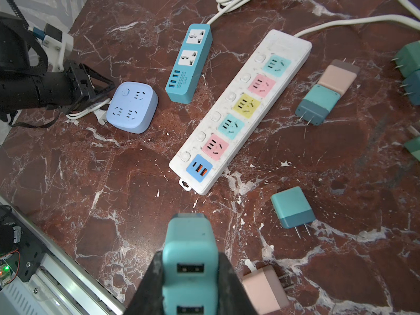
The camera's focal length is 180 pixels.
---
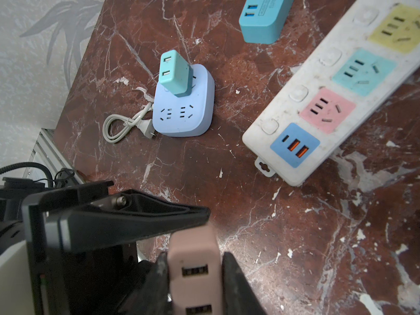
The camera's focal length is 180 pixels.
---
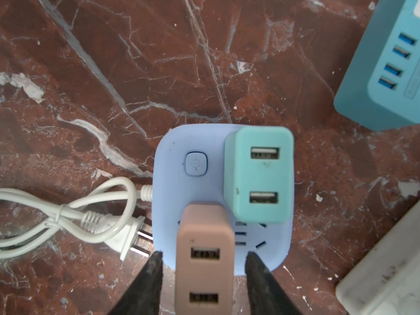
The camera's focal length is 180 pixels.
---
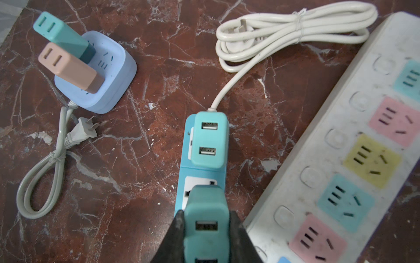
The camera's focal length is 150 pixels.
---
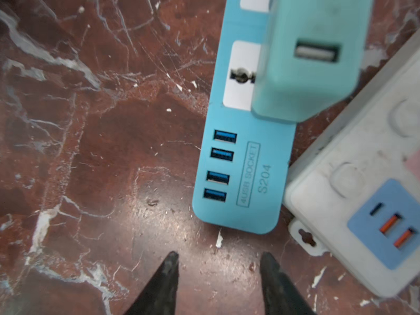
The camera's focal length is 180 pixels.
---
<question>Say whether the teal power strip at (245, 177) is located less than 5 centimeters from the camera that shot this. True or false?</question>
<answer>False</answer>
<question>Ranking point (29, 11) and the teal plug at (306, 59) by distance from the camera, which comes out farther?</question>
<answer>Point (29, 11)</answer>
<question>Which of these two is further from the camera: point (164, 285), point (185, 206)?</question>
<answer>Point (185, 206)</answer>
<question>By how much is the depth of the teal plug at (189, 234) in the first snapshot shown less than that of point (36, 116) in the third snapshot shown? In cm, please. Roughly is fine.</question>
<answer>6 centimeters</answer>
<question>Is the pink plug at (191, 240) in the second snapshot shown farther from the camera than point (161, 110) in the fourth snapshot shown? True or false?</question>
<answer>False</answer>
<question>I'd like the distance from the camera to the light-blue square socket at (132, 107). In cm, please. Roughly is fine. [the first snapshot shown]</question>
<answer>35 centimeters</answer>
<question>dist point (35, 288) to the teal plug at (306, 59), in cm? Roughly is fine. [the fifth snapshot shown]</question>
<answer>23 centimeters</answer>
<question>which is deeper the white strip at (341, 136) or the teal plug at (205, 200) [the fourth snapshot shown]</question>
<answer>The white strip</answer>
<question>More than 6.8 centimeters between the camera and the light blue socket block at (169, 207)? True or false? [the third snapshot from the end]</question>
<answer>True</answer>
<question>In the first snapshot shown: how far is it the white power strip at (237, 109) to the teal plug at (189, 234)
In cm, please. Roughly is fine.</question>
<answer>26 centimeters</answer>
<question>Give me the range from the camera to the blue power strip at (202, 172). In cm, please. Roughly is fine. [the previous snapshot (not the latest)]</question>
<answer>15 centimeters</answer>
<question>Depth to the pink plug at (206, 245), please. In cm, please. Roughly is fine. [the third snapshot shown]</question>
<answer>8 centimeters</answer>
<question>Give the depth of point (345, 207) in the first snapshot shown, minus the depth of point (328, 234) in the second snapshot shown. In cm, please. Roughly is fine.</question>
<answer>8 centimeters</answer>
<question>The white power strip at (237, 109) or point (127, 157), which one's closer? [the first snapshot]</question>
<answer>The white power strip at (237, 109)</answer>
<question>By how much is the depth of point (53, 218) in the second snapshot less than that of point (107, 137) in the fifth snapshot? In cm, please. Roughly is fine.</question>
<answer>5 centimeters</answer>
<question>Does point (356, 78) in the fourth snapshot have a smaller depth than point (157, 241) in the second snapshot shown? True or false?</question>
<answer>True</answer>
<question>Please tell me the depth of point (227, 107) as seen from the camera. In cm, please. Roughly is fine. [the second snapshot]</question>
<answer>27 centimeters</answer>
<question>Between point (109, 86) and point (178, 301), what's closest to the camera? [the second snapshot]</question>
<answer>Point (178, 301)</answer>
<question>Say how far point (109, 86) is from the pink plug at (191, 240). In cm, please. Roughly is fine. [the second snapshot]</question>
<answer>43 centimeters</answer>
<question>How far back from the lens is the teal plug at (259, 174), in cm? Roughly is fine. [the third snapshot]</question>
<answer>8 centimeters</answer>
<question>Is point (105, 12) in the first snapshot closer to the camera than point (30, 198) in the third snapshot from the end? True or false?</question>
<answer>False</answer>
